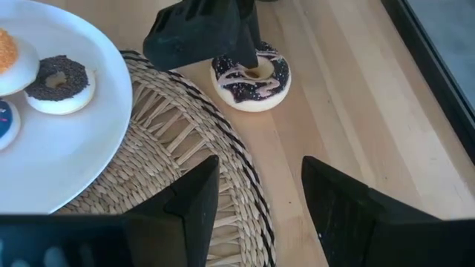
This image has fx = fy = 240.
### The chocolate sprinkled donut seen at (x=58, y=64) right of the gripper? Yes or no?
no

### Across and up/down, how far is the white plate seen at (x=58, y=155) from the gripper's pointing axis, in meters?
To line the gripper up with the white plate seen at (x=58, y=155) in its own frame, it should move 0.153 metres to the left and 0.027 metres down.

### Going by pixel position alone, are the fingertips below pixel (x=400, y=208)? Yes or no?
No.

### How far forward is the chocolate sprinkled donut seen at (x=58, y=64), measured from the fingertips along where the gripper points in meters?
About 0.106 metres.

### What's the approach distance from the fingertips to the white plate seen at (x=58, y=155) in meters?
Estimated 0.076 metres.

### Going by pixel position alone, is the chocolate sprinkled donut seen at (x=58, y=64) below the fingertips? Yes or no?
No.

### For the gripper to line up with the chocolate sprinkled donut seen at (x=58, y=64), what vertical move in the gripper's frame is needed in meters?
The chocolate sprinkled donut seen at (x=58, y=64) is 0.041 metres up.

